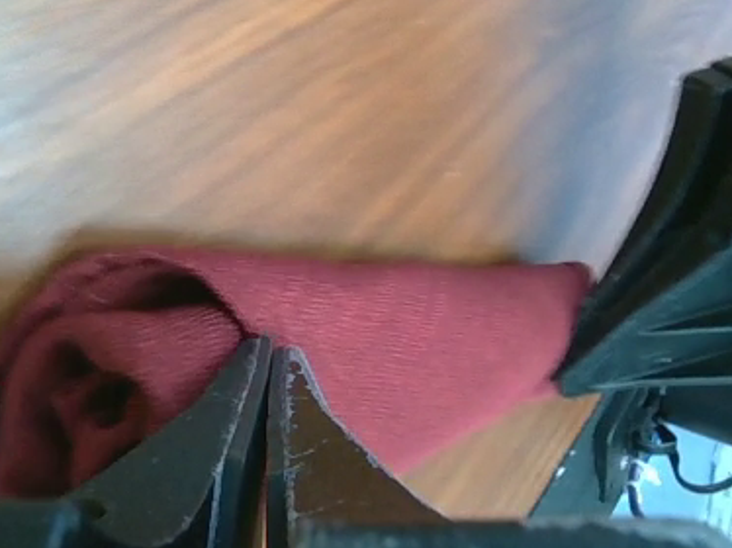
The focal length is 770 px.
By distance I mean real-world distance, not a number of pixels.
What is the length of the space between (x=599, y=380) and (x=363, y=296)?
0.461 feet

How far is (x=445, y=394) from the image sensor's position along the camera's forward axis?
215 mm

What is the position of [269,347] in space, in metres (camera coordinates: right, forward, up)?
(-0.018, 0.143, -0.014)

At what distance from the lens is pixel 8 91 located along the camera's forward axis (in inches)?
4.61

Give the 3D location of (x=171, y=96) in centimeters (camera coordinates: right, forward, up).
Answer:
(-3.8, 14.4, 3.4)

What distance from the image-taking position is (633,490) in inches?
21.59

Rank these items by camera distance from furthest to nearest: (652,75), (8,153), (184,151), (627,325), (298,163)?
(652,75) → (627,325) → (298,163) → (184,151) → (8,153)

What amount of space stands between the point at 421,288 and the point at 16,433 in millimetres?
111

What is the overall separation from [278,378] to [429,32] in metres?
0.128

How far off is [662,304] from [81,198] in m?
0.206

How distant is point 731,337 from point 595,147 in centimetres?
10.9

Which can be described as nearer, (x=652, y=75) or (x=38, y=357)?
(x=38, y=357)

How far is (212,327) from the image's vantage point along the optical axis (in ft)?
0.470

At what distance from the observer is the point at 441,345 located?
8.24 inches

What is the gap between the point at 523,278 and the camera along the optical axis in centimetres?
26.4

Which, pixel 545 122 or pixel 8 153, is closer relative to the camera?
pixel 8 153

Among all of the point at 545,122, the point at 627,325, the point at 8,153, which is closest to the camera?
the point at 8,153

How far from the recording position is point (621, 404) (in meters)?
0.482

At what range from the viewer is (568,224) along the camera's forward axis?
350mm

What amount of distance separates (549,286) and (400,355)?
0.100 metres

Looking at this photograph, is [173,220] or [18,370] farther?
[173,220]

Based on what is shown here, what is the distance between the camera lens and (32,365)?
0.127 meters

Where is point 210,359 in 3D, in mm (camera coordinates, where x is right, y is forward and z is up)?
(-29, 140, -16)
